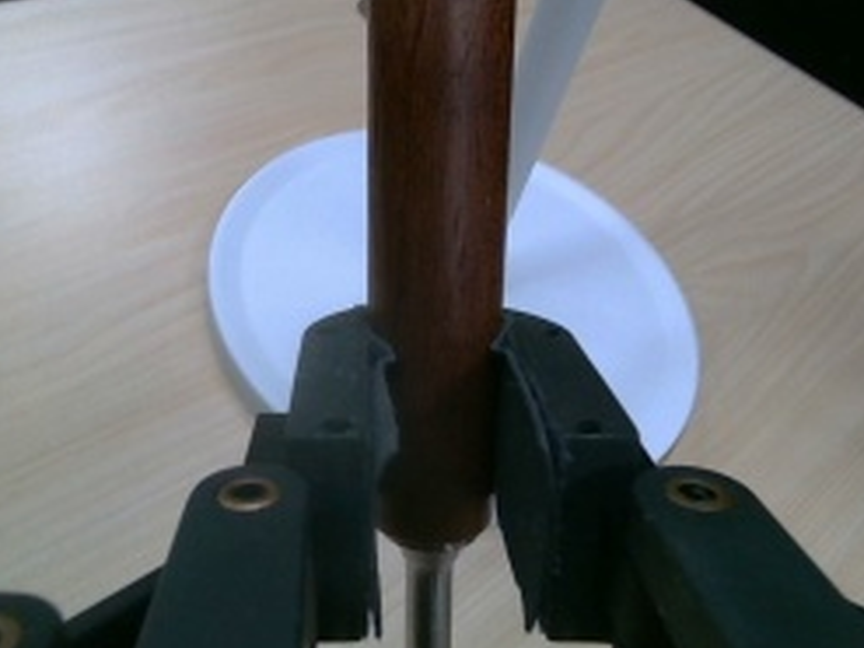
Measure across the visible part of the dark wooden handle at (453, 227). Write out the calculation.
Real span ≈ 1.6 cm
Edges: (372, 227), (505, 227)
Span in pixels = 505 - 372 = 133 px
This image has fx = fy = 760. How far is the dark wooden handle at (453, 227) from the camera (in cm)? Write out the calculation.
Distance = focal length · real span / span in pixels = 760 · 1.6 / 133 = 9.1 cm
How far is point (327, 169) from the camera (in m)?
0.352
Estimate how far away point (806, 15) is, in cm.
105.6
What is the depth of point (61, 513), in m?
0.238
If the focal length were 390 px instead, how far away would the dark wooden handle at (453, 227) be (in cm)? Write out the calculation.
Distance = focal length · real span / span in pixels = 390 · 1.6 / 133 = 4.7 cm
